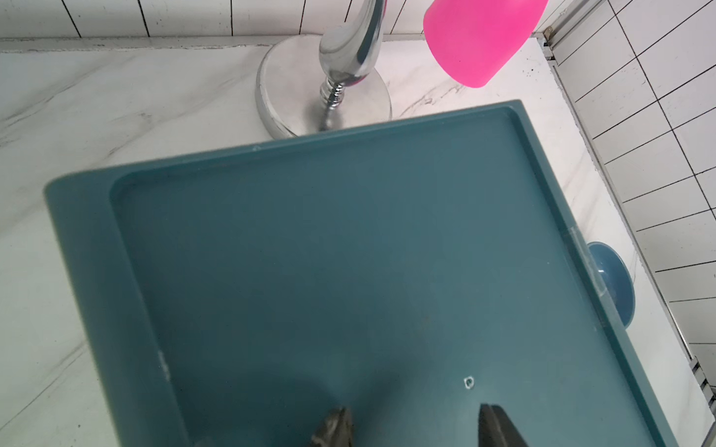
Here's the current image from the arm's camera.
pixel (191,181) camera range ... 113 mm.
depth to pixel (610,134) ... 563 mm.
pixel (706,348) z-depth ... 497 mm.
sensor-to-pixel (586,430) distance ... 116 mm.
pixel (513,120) depth ... 163 mm.
farther from camera (pixel (72,326) vs pixel (480,262)) ... Pixel (72,326).
dist pixel (513,120) to pixel (72,326) ... 323 mm.
pixel (706,348) ↔ pixel (586,430) distance ... 659 mm.
